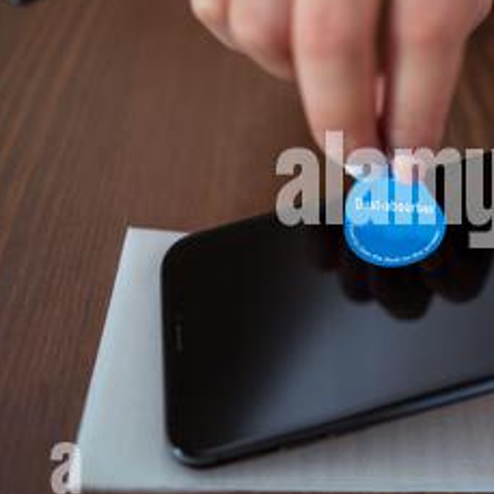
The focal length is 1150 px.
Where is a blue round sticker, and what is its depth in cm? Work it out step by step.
Position in the image: (393, 221)
Opposite edges: (346, 210), (443, 234)
Apparent size = √((443 - 346)² + (234 - 210)²) = 100 px
Physical size ≈ 2.9 cm
Distance = focal length · physical size / apparent size = 1150 · 2.9 / 100 = 33.4 cm
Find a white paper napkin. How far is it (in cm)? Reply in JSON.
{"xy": [350, 462], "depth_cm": 30.7}
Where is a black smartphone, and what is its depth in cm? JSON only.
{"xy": [408, 322], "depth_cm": 32.3}
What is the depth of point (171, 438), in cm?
30.3
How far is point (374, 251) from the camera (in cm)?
33.8
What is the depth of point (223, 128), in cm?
39.2
